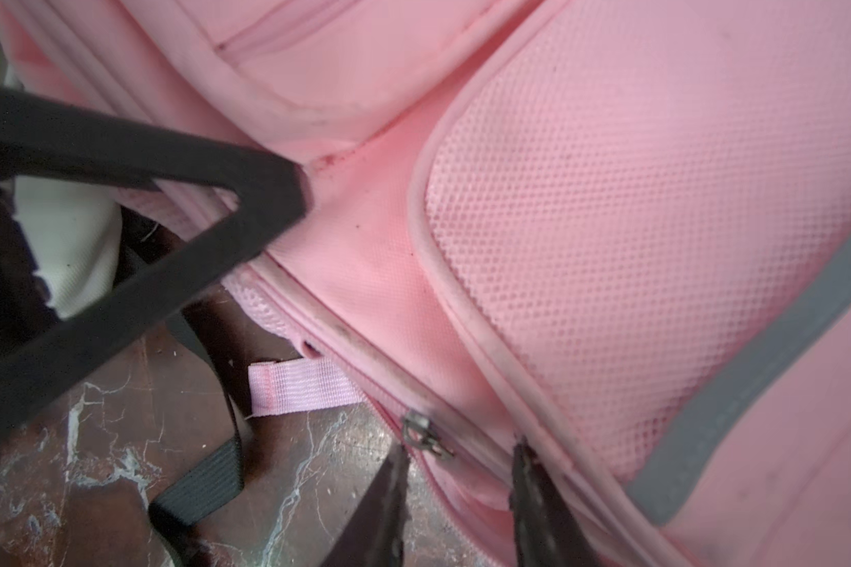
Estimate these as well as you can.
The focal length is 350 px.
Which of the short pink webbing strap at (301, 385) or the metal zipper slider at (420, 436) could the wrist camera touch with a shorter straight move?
the metal zipper slider
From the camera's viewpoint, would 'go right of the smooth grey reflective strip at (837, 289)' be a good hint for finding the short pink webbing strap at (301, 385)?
no
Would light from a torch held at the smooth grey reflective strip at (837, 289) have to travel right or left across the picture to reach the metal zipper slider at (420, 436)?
left
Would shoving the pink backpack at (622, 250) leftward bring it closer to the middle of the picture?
yes
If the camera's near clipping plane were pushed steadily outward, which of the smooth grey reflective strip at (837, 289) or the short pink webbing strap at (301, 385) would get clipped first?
the smooth grey reflective strip
